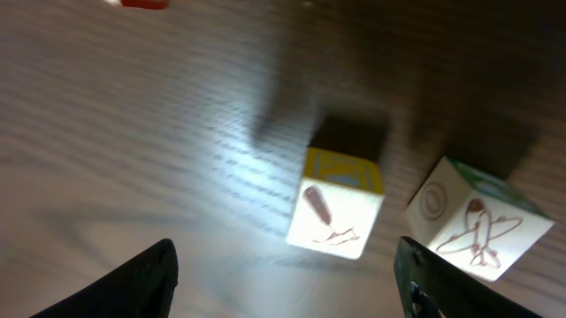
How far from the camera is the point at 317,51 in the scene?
111 millimetres

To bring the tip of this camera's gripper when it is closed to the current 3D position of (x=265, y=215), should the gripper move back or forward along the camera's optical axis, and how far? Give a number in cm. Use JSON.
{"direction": "forward", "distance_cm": 5.1}

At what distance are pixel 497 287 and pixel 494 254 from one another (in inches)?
2.31

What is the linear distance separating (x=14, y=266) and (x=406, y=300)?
250 mm

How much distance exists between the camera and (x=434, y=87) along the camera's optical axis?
10.9 cm

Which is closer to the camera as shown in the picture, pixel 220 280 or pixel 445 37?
pixel 445 37

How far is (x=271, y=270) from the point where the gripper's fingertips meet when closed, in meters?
0.071

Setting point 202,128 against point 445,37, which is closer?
point 445,37

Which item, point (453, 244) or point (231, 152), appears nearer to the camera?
point (453, 244)

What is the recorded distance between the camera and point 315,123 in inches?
4.81

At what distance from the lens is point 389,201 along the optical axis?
0.430ft

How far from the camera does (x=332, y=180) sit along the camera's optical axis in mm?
102

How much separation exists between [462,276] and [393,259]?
8.1cm

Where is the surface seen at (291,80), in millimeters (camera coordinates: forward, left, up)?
(117, -4, 31)

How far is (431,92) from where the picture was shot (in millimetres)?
110

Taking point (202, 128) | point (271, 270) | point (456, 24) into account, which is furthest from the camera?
point (271, 270)

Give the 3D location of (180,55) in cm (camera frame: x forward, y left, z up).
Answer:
(12.0, 4.2, 4.3)

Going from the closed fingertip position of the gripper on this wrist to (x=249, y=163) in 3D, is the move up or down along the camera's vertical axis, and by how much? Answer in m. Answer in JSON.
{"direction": "up", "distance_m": 0.032}

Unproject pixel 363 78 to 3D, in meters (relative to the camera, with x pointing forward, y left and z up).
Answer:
(0.112, -0.032, 0.031)

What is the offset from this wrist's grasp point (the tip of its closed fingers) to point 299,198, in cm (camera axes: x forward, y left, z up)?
(1.0, -0.7, 2.0)

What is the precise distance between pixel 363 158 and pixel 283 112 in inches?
1.57

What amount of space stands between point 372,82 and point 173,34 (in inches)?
3.25

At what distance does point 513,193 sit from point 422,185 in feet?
0.103

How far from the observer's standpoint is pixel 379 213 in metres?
0.134

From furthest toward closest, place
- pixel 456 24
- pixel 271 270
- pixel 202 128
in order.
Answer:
pixel 271 270, pixel 202 128, pixel 456 24

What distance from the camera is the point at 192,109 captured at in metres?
0.129

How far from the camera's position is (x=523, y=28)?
3.82 inches
